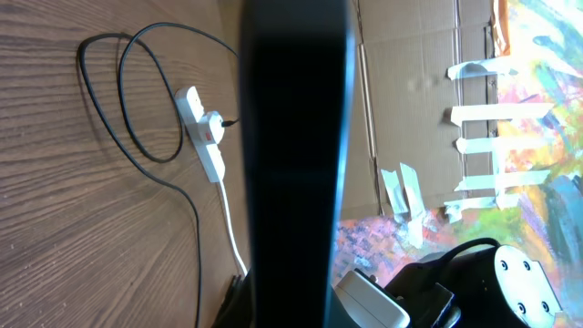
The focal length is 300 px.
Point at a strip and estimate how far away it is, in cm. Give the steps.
Pixel: (503, 110)
Edge pixels: (451, 117), (552, 106)
Size in the image = √((552 − 451)² + (117 − 106)²) = 102 px
True size ≈ 34.1 cm
Depth = focal length × true size / size in the image = 300 × 34.1 / 102 = 100.3 cm
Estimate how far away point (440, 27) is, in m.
0.947
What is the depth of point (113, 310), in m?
0.305
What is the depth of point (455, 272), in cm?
22.8
